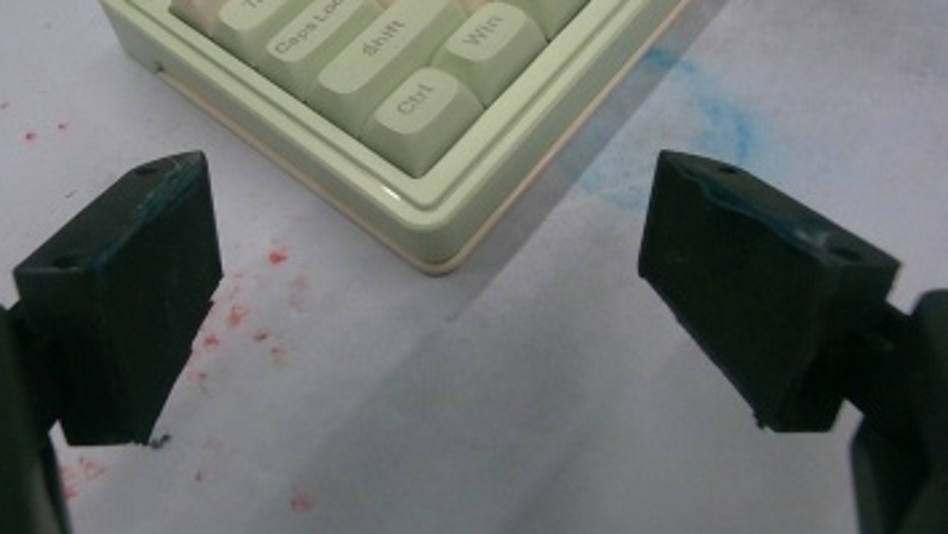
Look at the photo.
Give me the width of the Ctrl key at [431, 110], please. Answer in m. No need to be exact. About 0.02 m.
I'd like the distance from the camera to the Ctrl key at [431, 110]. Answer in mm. About 123 mm.
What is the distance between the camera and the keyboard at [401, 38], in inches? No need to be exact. About 5 in.
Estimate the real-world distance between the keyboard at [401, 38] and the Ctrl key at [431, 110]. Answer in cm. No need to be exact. About 2 cm.
